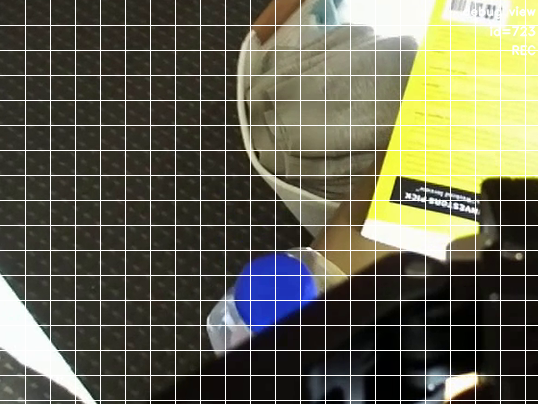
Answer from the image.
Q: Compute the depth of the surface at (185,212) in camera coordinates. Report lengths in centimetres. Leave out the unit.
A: 125.4
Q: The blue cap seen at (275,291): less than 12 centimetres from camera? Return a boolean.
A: false
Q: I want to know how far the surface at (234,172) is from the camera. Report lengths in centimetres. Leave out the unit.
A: 127.5
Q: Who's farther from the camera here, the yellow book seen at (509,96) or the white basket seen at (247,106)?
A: white basket
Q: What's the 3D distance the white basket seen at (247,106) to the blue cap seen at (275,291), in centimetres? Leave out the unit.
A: 71.6
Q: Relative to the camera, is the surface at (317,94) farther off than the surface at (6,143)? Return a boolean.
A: false
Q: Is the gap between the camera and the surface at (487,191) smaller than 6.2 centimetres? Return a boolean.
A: false
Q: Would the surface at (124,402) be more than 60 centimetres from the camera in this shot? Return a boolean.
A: true
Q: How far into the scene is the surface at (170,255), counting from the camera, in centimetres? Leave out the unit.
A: 122.2
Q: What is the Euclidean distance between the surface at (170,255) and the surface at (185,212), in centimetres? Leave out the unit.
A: 8.3
